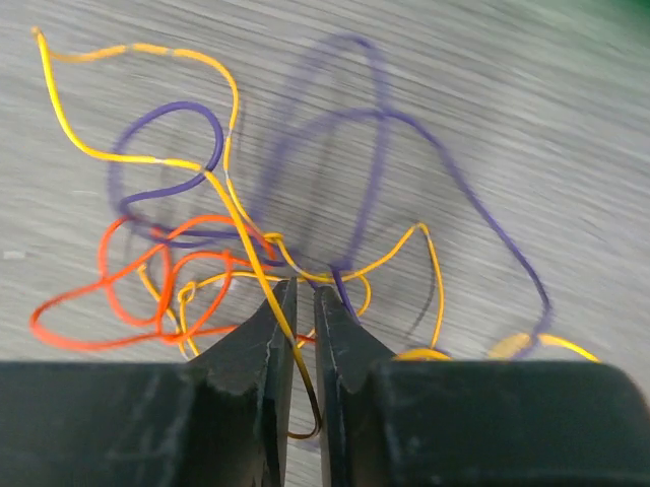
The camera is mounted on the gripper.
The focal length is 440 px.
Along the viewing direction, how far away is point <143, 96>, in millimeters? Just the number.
156

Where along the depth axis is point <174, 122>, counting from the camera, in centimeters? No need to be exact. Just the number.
16

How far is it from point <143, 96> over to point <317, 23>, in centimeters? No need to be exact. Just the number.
7

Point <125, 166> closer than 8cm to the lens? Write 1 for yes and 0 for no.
0

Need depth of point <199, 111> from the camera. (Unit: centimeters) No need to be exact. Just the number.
16

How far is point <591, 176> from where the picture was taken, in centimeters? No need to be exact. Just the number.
16

